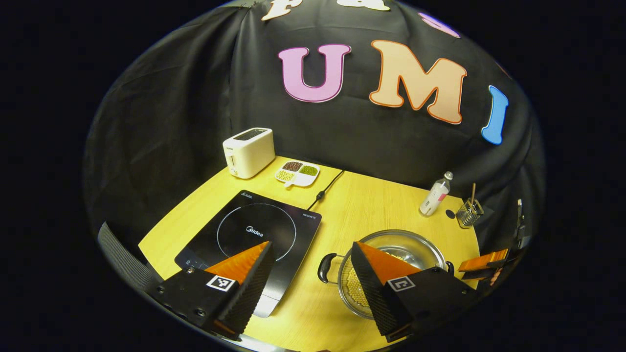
From the lens, the induction cooktop seen at x=252, y=234 is about 329 mm away.
From the lens, the light wooden bench seen at x=371, y=210 is about 467 mm away.
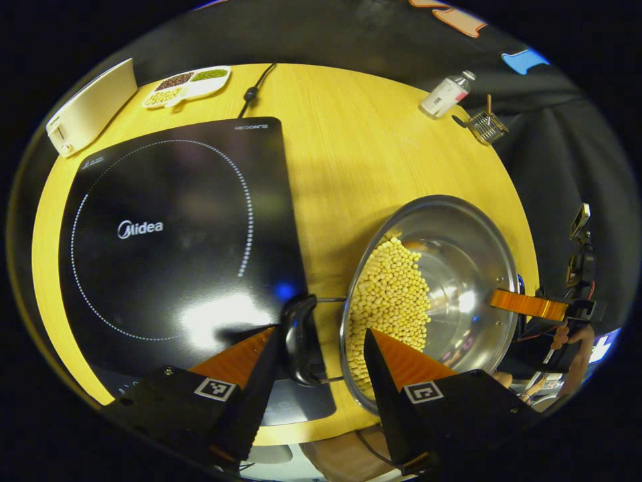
From the lens, the beans seen at x=388, y=294 is about 215 mm away.
From the lens, the spot at pixel x=317, y=161 is about 255 mm away.
